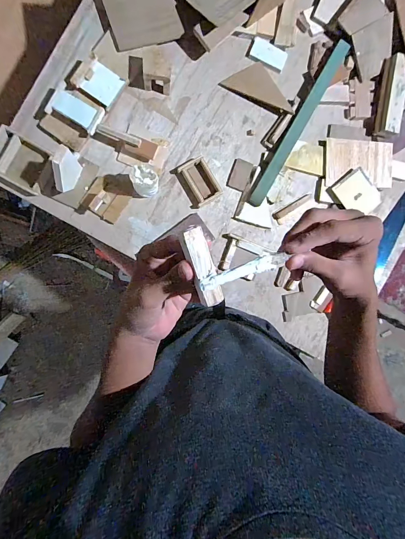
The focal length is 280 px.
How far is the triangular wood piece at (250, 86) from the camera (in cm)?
78.9
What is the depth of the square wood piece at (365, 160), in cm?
82.9
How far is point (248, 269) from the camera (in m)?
0.248
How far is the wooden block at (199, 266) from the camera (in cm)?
24.2
